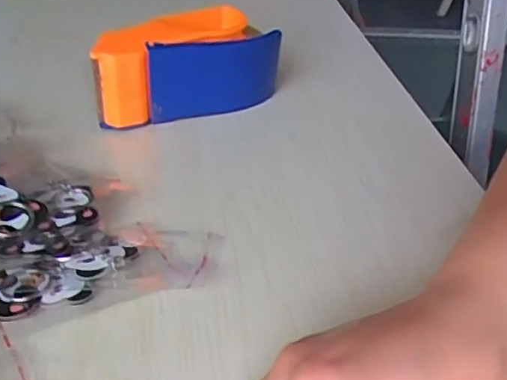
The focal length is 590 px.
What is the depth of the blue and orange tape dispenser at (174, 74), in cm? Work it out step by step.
Opposite edges: (94, 78), (280, 48)
Actual size ≈ 15.4 cm
Size in pixels = √((280 − 94)² + (78 − 48)²) = 188 px
Depth = focal length × actual size / size in pixels = 590 × 15.4 / 188 = 48.3 cm
